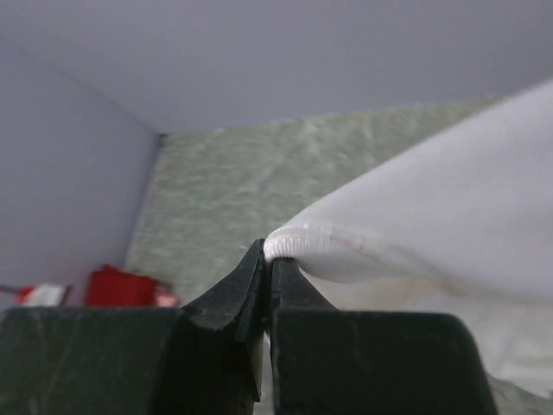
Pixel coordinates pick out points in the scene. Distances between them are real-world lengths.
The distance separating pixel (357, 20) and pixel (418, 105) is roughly 8 inches.
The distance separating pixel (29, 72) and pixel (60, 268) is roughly 16 inches.
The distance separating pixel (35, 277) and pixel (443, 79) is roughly 33 inches.
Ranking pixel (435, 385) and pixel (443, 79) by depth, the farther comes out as pixel (443, 79).
